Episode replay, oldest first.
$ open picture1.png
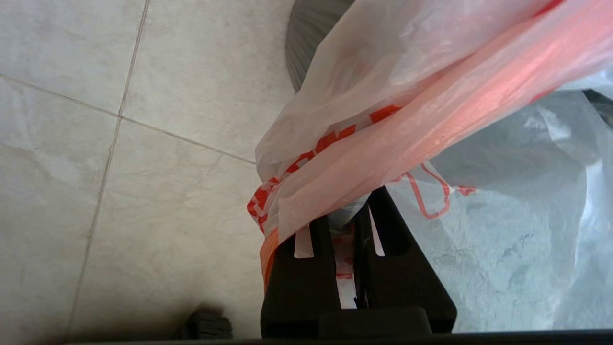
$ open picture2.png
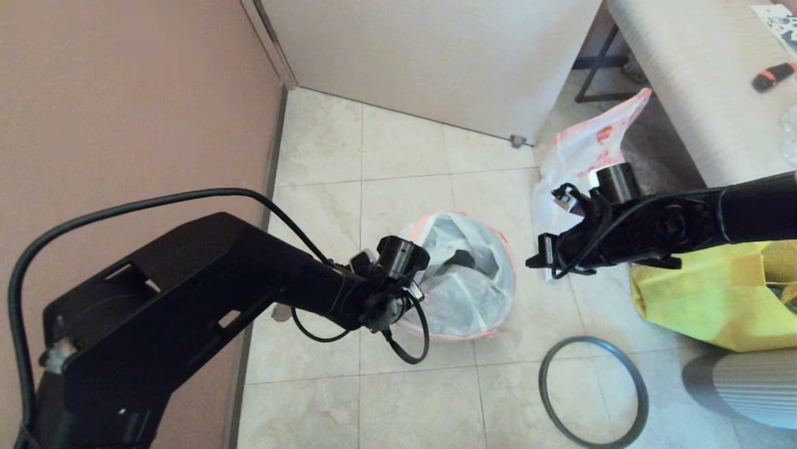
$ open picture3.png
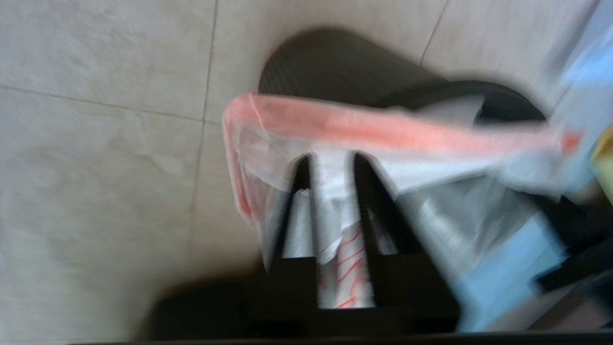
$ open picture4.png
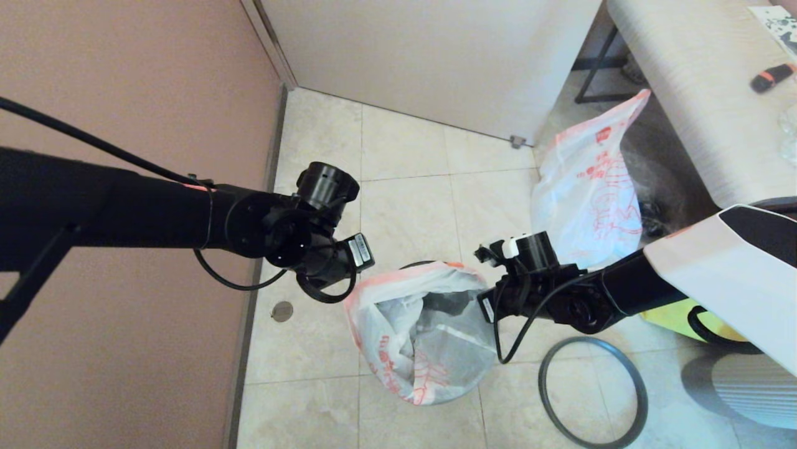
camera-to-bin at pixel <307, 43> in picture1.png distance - 32.4 cm
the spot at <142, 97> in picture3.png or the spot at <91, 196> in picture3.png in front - The spot at <142, 97> in picture3.png
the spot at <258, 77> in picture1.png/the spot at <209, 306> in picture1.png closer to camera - The spot at <258, 77> in picture1.png
